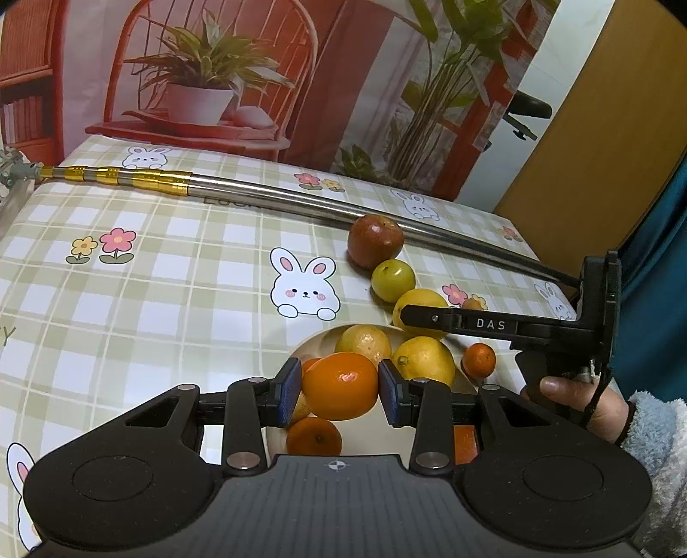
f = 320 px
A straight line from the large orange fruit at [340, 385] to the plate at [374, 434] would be 5.2 inches long.
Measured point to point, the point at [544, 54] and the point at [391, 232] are 46.8 inches apart.
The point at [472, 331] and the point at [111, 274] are 12.6 inches apart.
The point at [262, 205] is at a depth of 15.2 inches.
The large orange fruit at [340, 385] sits 5.2 inches from the camera.
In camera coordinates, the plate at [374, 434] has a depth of 9.4 inches.
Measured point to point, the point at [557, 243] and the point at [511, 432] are 30.4 inches apart.
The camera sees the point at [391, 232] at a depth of 14.0 inches.
